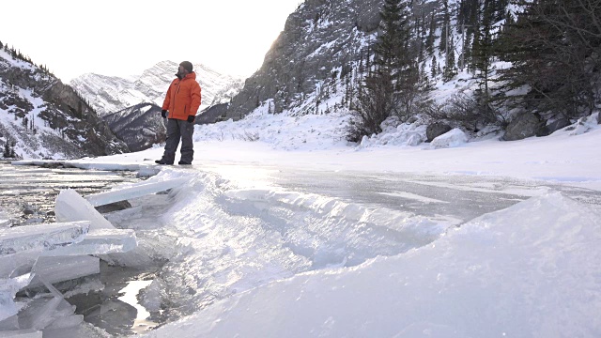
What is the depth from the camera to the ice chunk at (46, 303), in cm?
110.9
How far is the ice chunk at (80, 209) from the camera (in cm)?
178.5
